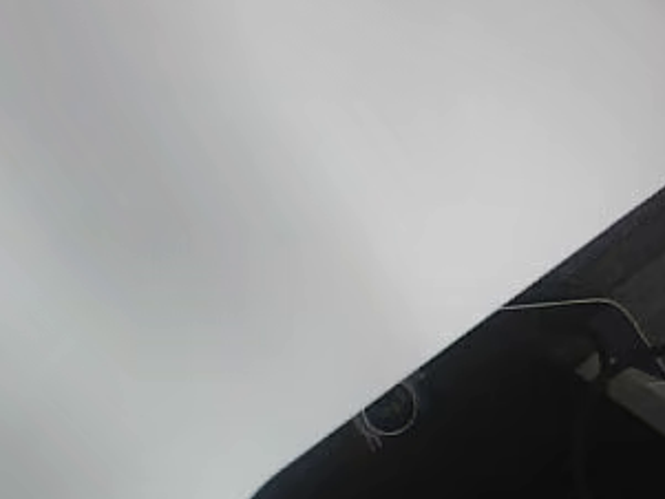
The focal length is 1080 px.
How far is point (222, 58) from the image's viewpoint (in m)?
0.377

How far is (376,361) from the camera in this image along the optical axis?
1.266ft

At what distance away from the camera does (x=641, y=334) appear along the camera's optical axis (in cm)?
126.7

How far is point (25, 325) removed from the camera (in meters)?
0.360

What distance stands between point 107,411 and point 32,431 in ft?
0.078

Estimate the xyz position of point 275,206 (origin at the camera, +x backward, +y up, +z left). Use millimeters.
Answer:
(-379, 15, 20)

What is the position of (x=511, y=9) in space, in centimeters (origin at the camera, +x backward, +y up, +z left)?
(-40.1, 8.8, -6.6)

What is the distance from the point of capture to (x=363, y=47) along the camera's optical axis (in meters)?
0.388

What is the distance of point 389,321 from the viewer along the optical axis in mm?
387

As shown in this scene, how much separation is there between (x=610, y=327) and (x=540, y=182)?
2.923 ft

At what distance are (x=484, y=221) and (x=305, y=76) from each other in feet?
0.272

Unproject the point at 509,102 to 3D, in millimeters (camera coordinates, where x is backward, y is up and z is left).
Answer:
(-400, 54, -65)

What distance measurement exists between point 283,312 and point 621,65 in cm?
16.0

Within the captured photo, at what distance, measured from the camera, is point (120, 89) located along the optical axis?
0.369 metres

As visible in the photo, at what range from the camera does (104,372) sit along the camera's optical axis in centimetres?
36.5

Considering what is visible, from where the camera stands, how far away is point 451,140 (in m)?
0.395

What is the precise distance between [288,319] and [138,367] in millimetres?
53

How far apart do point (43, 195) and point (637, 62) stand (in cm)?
22.2
